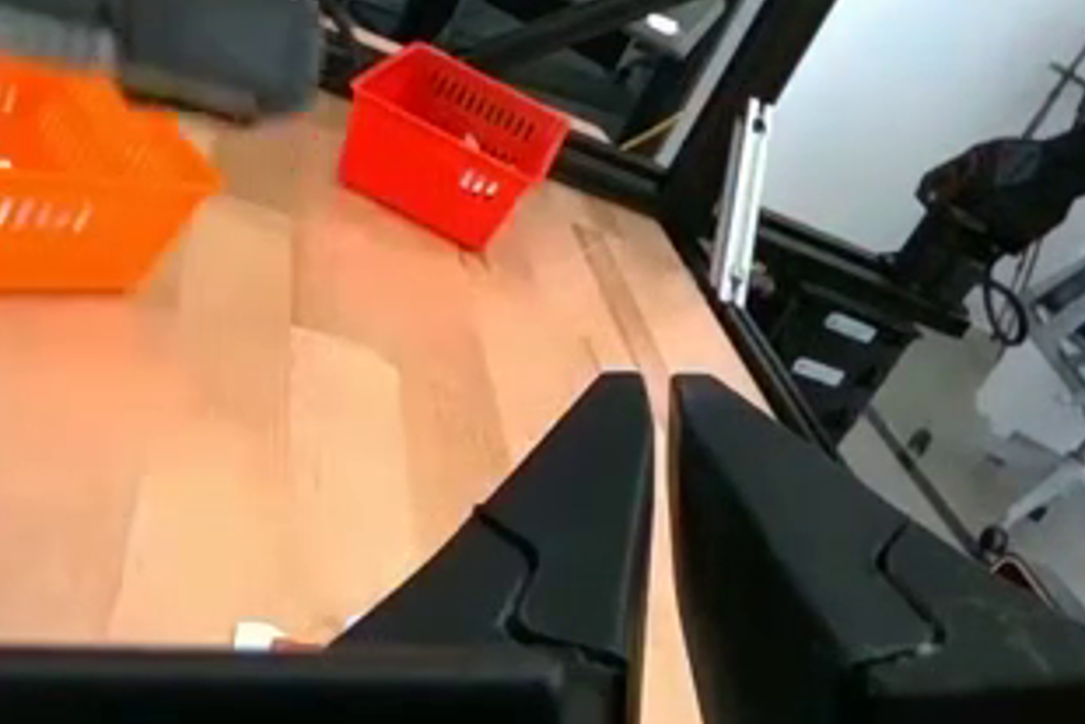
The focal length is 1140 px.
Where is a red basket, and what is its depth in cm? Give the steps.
Pixel: (449, 141)
Endpoints: (355, 97), (528, 189)
Apparent span = sqrt((528 - 355)^2 + (189 - 97)^2) = 196 px
Real span: about 10.7 cm
Distance from the camera = focal length * real span / apparent span = 1140 * 10.7 / 196 = 62.2 cm
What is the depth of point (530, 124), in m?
0.72
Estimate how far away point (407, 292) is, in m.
0.56
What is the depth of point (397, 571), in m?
0.37
